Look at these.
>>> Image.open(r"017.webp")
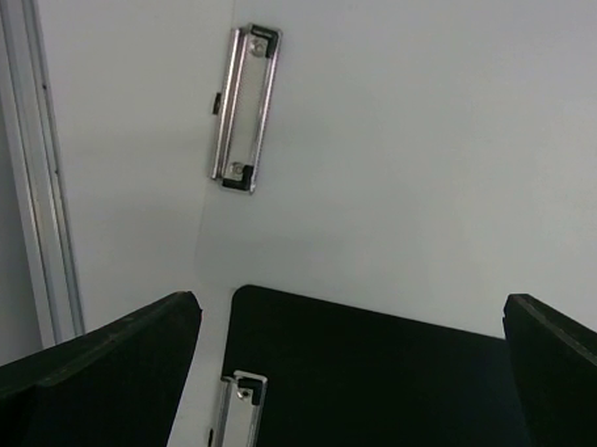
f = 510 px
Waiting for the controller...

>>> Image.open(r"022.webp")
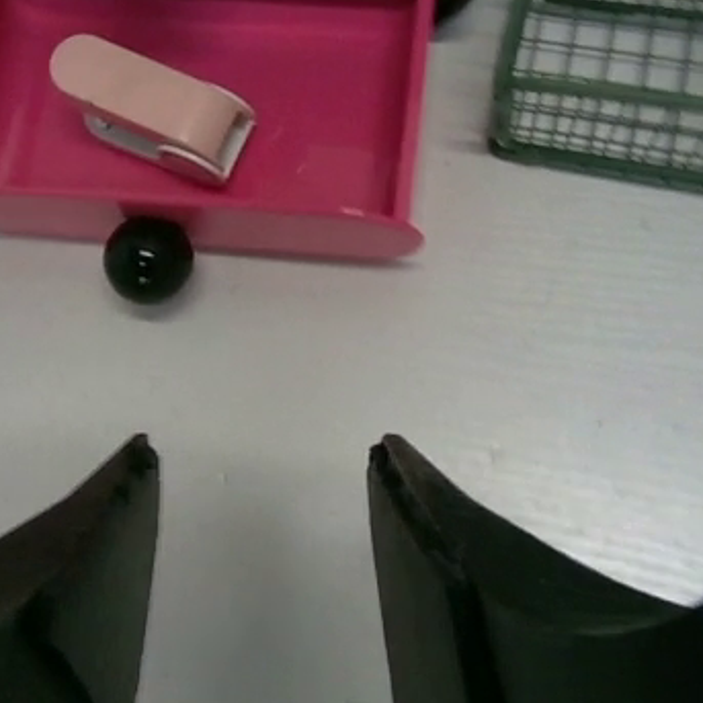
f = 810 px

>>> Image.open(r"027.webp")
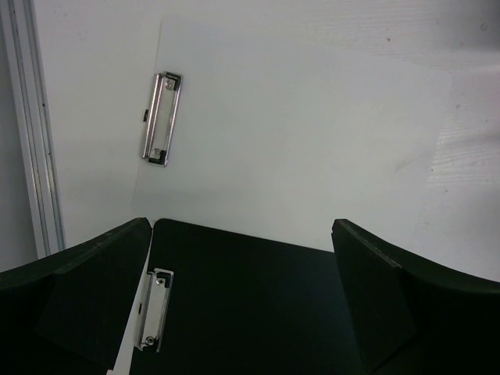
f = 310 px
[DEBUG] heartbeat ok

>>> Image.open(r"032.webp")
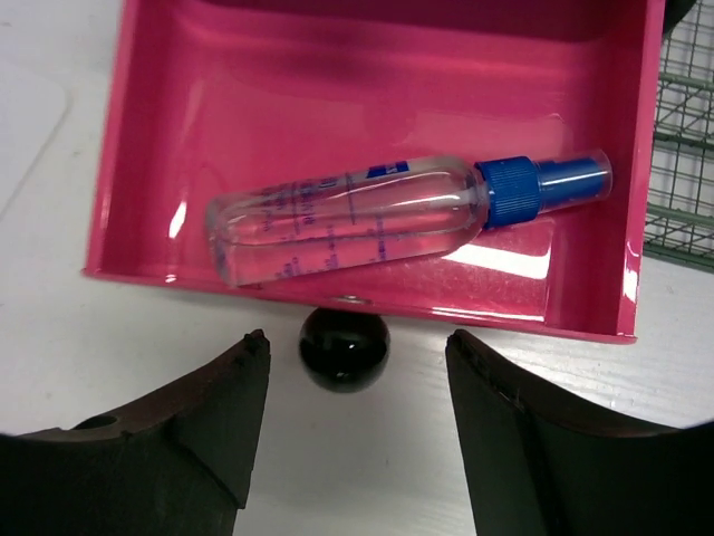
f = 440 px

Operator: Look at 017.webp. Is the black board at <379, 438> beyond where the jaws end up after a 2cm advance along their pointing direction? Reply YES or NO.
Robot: YES
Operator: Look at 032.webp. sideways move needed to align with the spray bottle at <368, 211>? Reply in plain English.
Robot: 0.4cm right to line up with the spray bottle at <368, 211>.
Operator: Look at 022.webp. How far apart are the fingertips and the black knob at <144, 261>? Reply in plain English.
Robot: That's about 12.6cm.
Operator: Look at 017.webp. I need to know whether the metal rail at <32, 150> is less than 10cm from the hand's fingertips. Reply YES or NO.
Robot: NO
